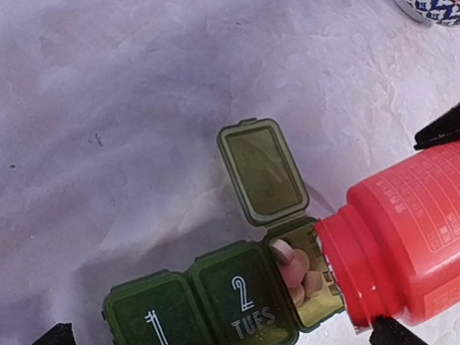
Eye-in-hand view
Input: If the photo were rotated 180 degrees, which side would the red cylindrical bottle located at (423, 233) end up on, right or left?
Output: left
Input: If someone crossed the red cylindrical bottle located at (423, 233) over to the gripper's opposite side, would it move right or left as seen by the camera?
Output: left
